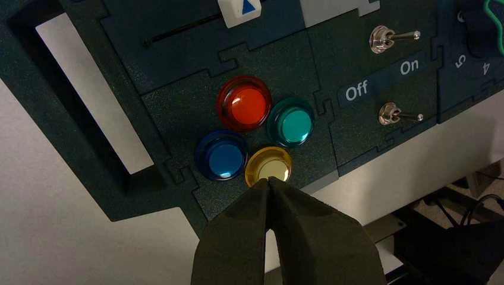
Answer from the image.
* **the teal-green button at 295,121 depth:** 15.2 centimeters
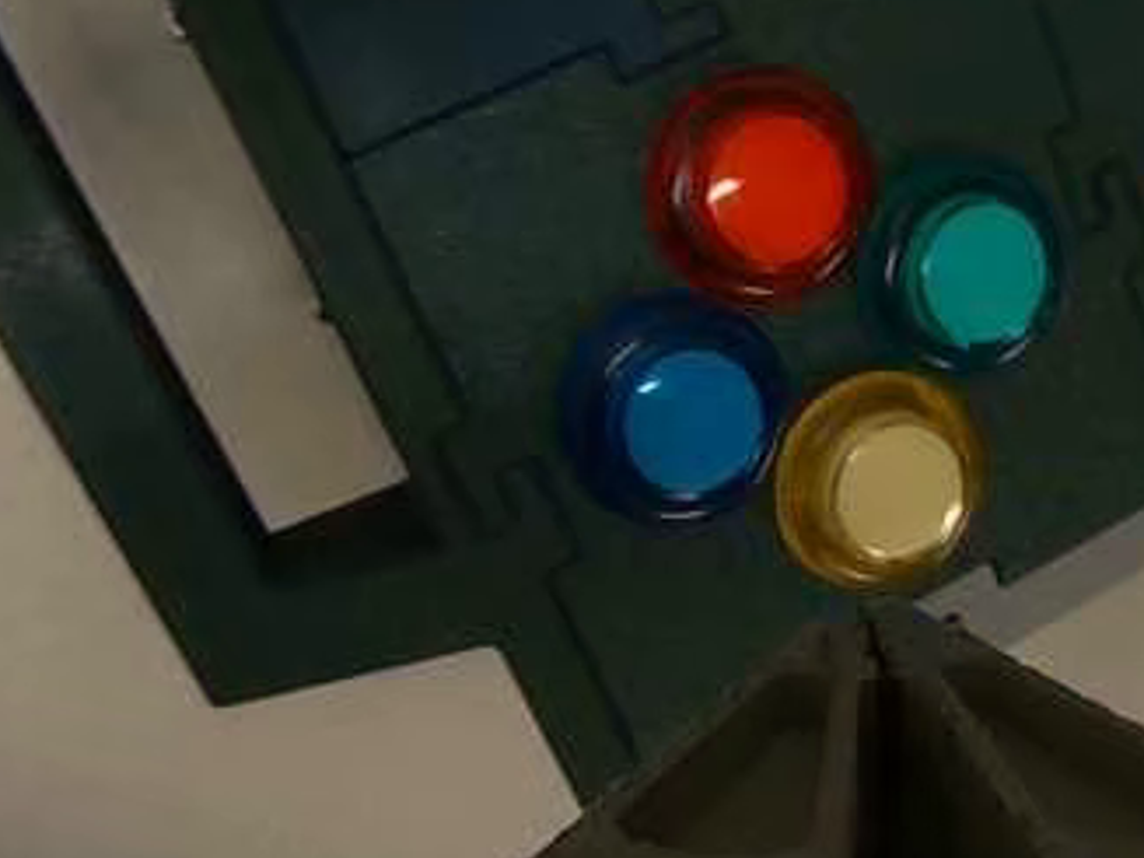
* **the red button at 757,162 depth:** 20.0 centimeters
